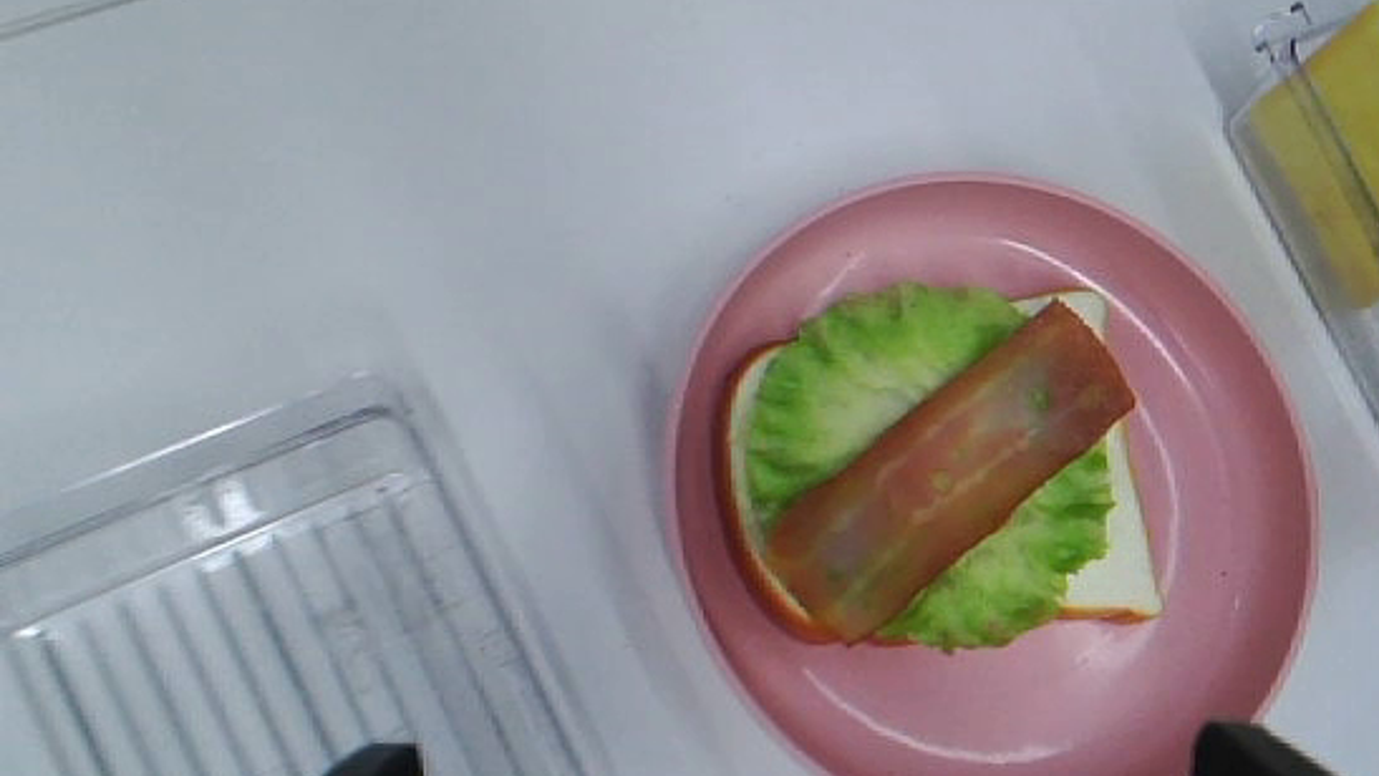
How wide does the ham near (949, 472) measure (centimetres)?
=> approximately 4.4 cm
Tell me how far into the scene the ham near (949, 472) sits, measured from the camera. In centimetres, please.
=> approximately 37.4 cm
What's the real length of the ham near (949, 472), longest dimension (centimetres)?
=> approximately 12.5 cm
